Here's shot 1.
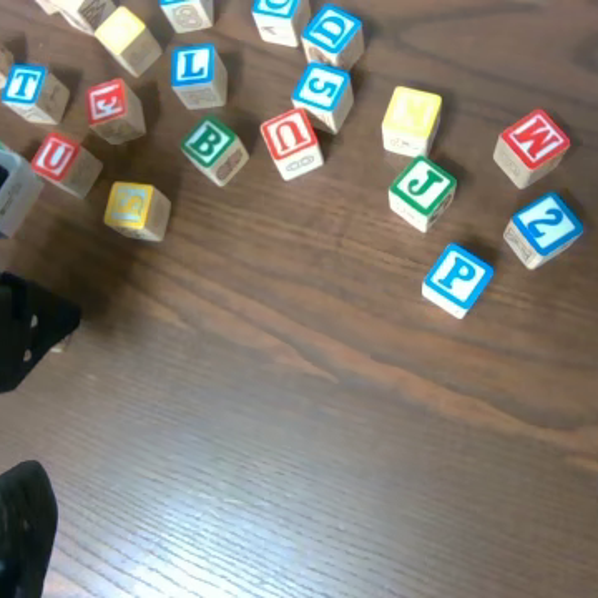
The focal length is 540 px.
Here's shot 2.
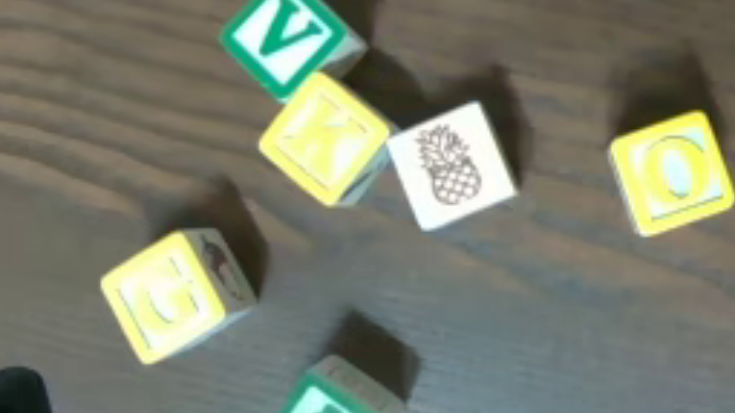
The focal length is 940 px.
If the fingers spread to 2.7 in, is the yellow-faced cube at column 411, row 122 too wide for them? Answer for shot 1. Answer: Nope
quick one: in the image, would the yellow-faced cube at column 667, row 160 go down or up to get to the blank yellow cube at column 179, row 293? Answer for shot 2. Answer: down
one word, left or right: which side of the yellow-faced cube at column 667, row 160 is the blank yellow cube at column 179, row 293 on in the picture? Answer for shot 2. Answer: left
